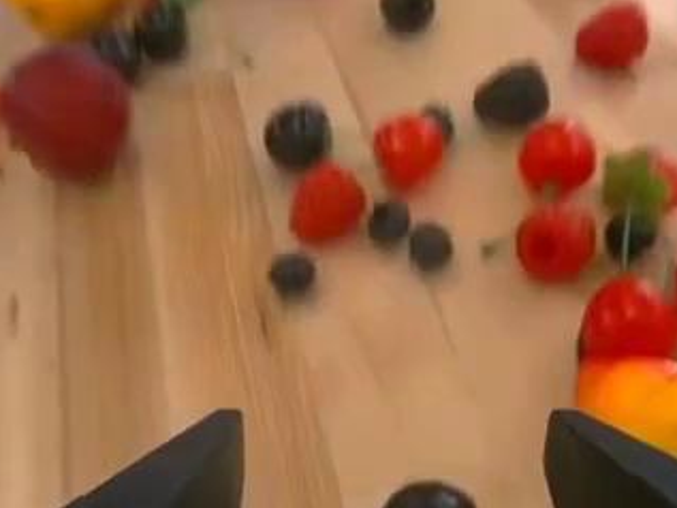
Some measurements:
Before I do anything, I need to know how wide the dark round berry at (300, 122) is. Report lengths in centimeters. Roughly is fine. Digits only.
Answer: 2
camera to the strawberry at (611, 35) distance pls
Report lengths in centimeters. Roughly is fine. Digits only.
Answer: 26
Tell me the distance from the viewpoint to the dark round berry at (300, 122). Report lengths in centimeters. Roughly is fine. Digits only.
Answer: 25
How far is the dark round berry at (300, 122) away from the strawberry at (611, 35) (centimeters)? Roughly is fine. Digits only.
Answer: 12
